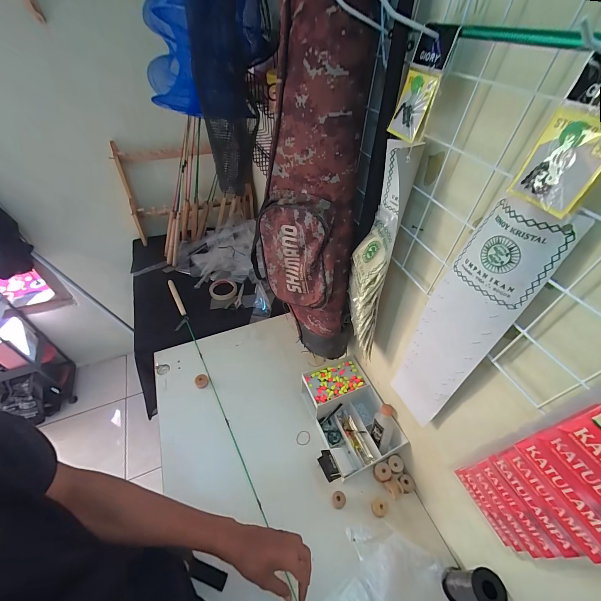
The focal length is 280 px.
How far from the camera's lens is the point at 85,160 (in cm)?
94.7

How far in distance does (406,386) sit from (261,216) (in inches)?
15.71

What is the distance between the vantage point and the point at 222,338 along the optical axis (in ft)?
2.773

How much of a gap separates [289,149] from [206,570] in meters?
0.737

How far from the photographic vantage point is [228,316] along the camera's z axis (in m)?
0.898

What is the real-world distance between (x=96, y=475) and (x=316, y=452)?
433 millimetres

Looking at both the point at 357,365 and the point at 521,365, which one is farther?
the point at 357,365

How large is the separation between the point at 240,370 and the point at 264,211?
0.472 m

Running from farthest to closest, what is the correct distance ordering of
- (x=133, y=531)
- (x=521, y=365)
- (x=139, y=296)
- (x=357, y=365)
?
(x=139, y=296), (x=357, y=365), (x=133, y=531), (x=521, y=365)

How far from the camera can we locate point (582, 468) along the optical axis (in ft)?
0.786

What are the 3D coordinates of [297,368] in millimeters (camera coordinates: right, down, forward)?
(-8, 194, 787)

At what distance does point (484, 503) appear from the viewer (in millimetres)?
388

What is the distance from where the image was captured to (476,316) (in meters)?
0.312

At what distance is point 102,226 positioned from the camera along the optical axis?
1074 millimetres

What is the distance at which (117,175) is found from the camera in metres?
0.944

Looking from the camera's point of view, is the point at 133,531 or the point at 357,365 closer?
the point at 133,531

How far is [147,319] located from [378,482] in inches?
30.30

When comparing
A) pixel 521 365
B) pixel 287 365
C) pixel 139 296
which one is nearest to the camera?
pixel 521 365

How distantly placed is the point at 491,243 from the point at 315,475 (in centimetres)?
57.6

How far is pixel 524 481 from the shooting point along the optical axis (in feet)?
0.983

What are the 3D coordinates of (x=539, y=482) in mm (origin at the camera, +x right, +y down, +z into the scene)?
(246, 188, 284)

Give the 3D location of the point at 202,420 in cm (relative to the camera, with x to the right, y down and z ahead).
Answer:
(-24.7, 30.2, 69.6)

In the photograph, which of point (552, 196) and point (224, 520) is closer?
point (552, 196)
